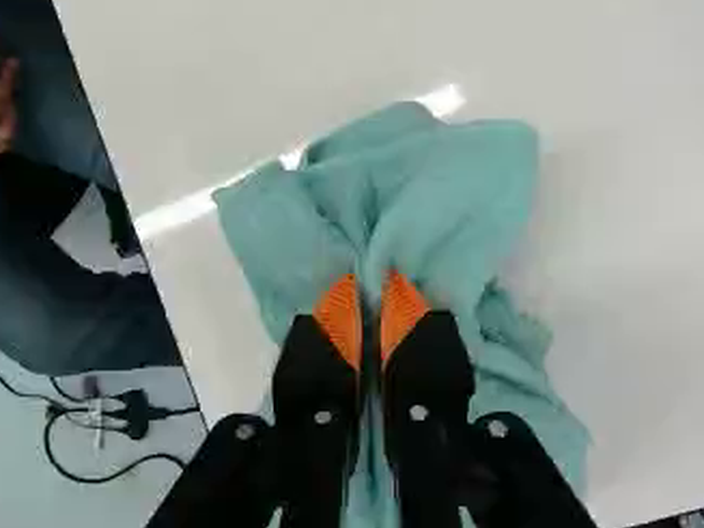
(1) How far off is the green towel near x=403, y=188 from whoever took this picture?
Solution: 17.9 centimeters.
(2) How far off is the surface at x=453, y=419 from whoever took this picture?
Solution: 13.3 centimeters.
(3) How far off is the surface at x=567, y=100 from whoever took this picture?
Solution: 25.6 centimeters.
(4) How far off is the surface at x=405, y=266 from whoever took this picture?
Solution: 18.0 centimeters.
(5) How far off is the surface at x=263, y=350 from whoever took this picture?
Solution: 31.2 centimeters.
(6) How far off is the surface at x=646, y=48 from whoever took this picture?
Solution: 24.4 centimeters.
